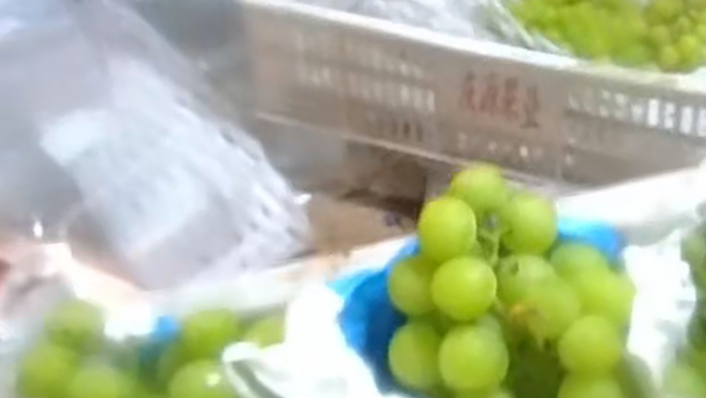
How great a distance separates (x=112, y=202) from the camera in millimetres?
1064

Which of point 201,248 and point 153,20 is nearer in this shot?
point 201,248

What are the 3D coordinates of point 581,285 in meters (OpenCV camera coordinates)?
(0.095, 0.036, 0.407)

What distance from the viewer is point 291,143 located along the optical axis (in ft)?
3.66

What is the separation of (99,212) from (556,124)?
47.7cm

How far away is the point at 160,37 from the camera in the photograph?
120.4 centimetres

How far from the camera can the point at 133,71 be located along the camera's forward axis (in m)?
1.16

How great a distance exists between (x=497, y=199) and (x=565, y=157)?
55.8 cm

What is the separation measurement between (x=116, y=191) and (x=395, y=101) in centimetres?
30.6

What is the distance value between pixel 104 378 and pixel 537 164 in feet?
2.07

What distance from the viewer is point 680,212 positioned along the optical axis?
433mm

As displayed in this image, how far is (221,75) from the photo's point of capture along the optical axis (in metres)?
1.19

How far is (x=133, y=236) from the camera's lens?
1050mm

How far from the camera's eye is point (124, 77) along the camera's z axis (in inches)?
45.47

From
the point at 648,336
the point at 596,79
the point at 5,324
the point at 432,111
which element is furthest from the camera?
the point at 432,111

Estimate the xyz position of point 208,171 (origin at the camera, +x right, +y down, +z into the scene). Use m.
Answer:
(-0.153, -0.032, 1.088)

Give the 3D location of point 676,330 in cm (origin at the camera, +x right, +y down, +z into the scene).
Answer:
(12.9, 5.3, 39.1)

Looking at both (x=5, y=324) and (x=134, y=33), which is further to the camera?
(x=134, y=33)

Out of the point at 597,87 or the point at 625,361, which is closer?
the point at 625,361

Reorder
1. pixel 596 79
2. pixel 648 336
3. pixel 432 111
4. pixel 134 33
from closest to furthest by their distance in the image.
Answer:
pixel 648 336 < pixel 596 79 < pixel 432 111 < pixel 134 33

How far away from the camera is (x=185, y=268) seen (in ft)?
3.37

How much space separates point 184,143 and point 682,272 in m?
0.78

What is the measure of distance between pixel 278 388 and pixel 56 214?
725 millimetres
